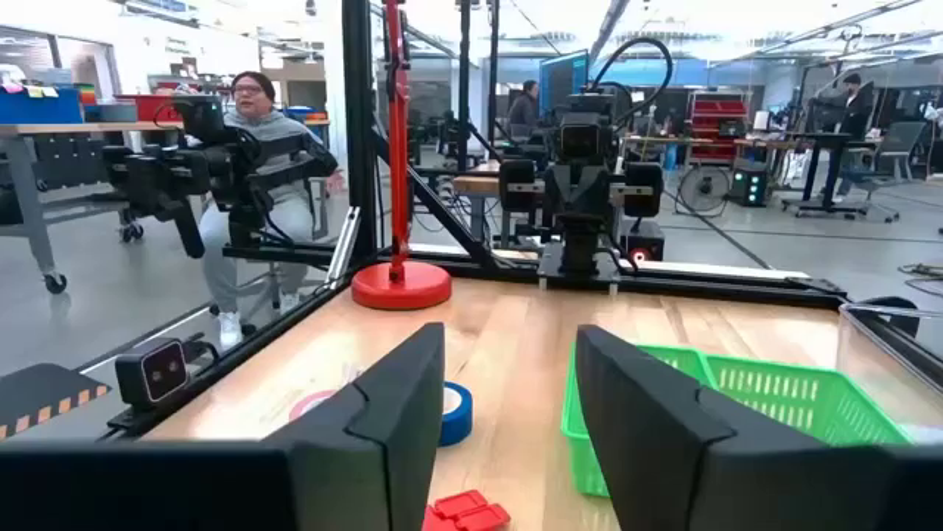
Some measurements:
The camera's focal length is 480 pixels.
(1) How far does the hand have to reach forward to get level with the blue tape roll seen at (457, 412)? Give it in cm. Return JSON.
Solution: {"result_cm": 22.9}
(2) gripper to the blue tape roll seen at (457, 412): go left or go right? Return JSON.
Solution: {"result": "left"}
